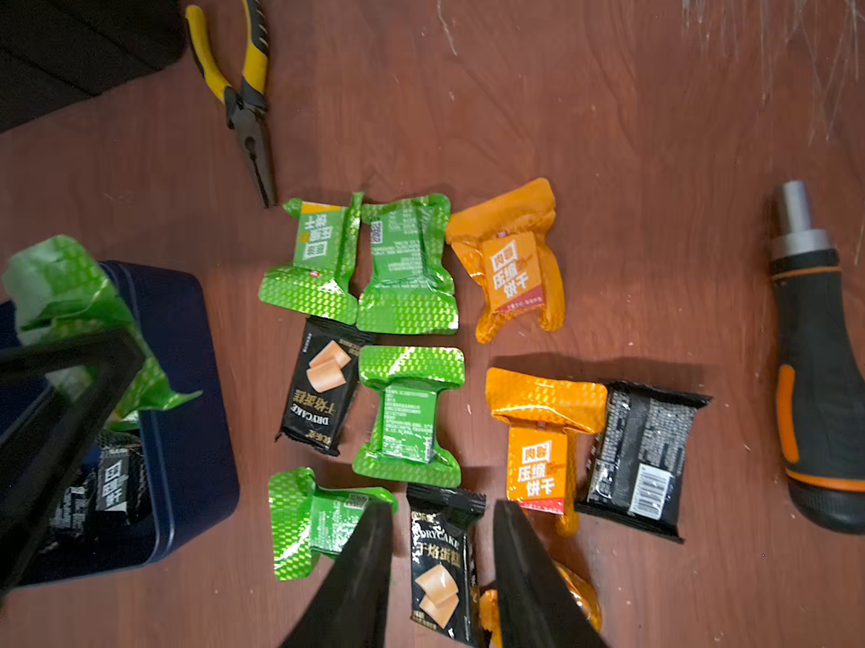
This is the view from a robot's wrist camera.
| the black packet at x=441, y=566 alignment move from the gripper axis | Left by 0.6 cm, down by 12.9 cm. |
| jaw tip to the blue box at x=199, y=454 distance | 23.4 cm. |
| jaw tips to the black packet at x=441, y=566 forward along the tool axis | 6.9 cm. |
